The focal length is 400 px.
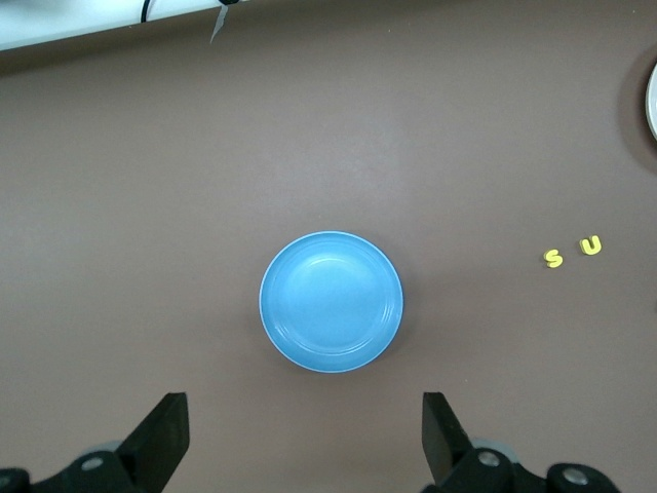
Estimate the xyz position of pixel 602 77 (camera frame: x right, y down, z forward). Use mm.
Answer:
(370, -237, 539)

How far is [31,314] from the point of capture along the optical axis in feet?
1.932

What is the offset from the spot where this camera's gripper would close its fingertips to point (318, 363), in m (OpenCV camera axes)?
(-0.008, 0.096, 0.396)

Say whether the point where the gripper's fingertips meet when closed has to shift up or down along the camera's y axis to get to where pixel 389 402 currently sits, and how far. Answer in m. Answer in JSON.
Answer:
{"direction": "down", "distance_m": 0.158}

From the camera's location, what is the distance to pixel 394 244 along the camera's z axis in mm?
564

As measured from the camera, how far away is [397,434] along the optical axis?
22.93 inches

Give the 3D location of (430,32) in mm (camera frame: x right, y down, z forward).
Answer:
(136, -301, 544)

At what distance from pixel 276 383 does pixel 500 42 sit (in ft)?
1.885

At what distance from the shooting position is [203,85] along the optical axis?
1.833 feet

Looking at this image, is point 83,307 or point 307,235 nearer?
point 307,235

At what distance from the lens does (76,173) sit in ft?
1.879

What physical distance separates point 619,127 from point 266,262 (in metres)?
0.525

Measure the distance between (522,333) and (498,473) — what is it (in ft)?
1.725

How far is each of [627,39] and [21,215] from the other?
0.889 metres

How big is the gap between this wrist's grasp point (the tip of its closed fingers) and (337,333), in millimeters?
408

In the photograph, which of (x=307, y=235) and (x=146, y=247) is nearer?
(x=307, y=235)

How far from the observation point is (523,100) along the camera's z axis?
0.545 meters

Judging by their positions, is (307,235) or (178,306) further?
(178,306)

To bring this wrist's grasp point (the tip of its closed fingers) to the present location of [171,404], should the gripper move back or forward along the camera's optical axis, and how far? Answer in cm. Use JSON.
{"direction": "back", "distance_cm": 2.7}

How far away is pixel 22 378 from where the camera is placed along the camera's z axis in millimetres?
596

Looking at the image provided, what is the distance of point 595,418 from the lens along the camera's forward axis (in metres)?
0.571

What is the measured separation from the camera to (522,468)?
4.10 inches

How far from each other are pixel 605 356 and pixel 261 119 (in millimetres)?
596

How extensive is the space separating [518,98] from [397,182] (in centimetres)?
20.2

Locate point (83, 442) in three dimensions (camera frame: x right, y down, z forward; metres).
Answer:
(-0.377, 0.291, 0.600)
